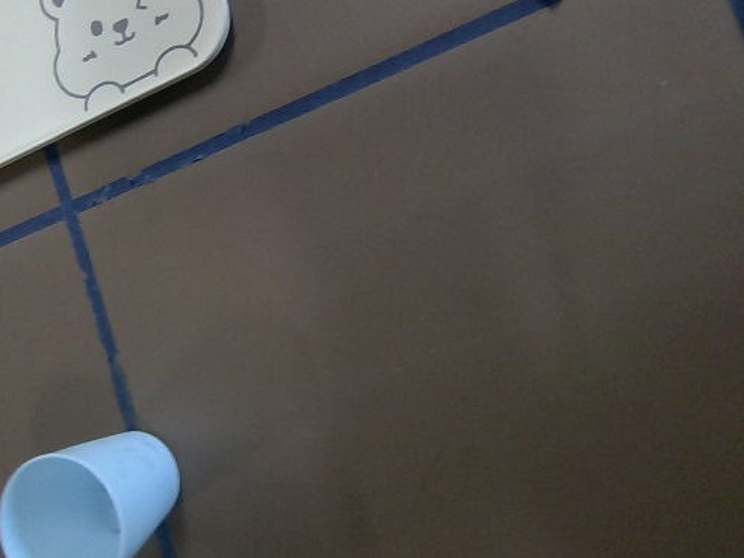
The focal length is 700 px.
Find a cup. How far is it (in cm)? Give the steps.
Pixel: (82, 505)
Edge pixels: (0, 535), (179, 487)
Apparent span = √((179 − 0)² + (535 − 487)²) = 185 px
Real span ≈ 10.1 cm
Depth = focal length × real span ÷ apparent span = 700 × 10.1 ÷ 185 = 38.2 cm
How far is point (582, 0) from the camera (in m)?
0.36
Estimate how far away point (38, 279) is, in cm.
46.8
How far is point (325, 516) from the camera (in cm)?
40.1
